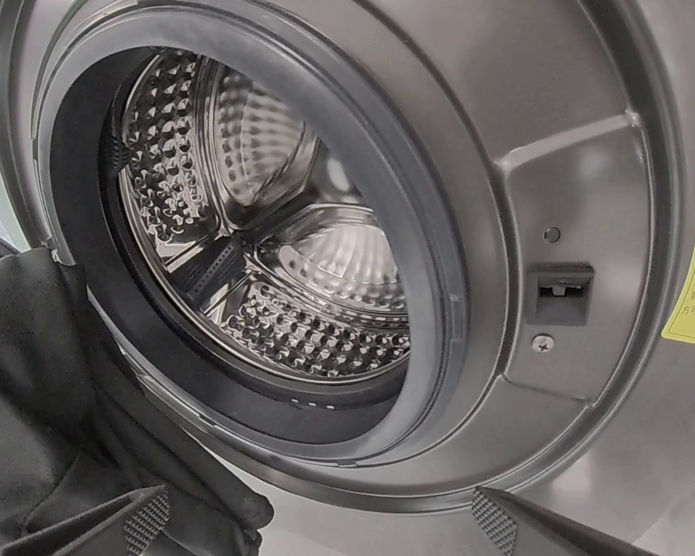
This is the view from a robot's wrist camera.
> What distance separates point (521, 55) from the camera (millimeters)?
72 mm
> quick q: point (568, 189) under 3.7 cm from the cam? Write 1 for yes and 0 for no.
0
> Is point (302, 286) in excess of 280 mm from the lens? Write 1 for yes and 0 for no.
1
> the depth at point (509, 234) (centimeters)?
10 cm
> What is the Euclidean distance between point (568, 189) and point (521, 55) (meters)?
0.04 m
